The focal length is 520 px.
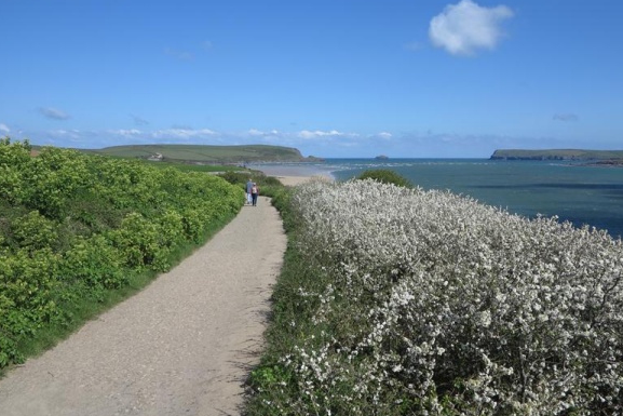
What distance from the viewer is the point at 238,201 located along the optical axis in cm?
2874

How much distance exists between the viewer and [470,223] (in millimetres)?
10959

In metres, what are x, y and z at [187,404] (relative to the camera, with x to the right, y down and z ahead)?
(-1.54, 2.43, 6.47)

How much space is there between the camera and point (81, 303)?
958 cm

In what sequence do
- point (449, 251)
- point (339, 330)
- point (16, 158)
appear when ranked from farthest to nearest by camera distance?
point (16, 158)
point (449, 251)
point (339, 330)

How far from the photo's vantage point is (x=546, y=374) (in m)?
5.33

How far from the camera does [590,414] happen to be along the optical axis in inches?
213

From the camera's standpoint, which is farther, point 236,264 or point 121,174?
point 121,174

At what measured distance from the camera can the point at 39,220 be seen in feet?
35.0

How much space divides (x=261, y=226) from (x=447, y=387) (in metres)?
16.9

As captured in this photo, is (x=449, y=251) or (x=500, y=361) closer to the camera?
(x=500, y=361)

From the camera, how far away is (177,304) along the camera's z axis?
34.8 feet

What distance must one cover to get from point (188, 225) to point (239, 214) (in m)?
10.4

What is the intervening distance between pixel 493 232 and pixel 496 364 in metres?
5.62

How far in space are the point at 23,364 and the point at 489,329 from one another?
6400 millimetres

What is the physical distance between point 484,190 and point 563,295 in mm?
52572

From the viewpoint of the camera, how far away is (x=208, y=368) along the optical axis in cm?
748

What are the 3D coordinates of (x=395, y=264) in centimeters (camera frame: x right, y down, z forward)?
(160, 106, 988)

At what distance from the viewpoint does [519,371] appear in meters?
5.46

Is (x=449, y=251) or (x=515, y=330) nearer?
(x=515, y=330)

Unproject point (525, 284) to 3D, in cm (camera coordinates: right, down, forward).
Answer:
(239, 86, 583)

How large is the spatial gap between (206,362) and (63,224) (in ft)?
21.7

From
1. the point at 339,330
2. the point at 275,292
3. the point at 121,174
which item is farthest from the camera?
the point at 121,174
